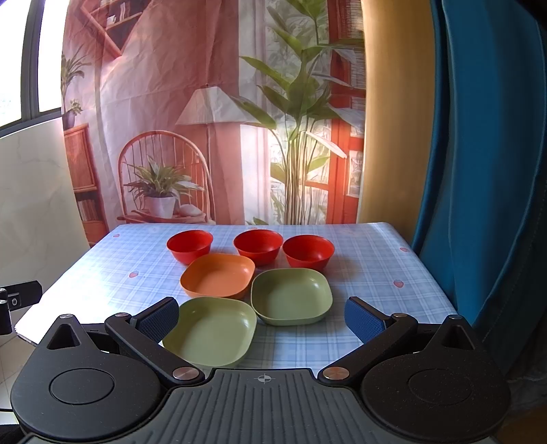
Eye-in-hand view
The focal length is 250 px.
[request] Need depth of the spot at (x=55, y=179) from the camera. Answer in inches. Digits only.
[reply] 38.6
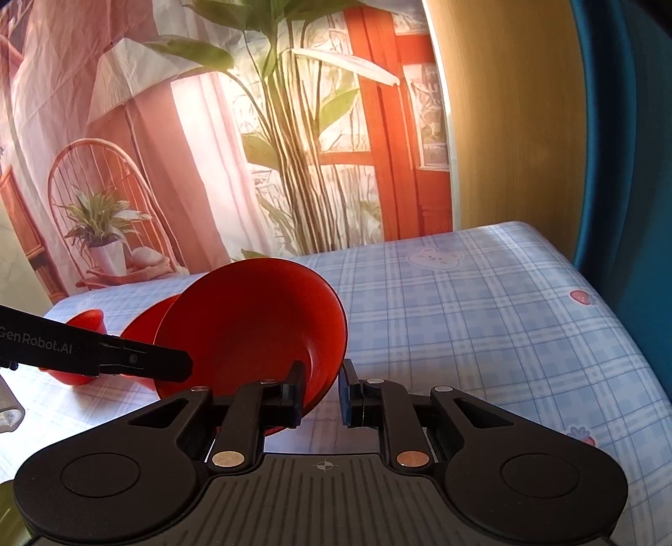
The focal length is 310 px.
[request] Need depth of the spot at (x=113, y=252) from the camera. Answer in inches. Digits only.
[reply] 24.2
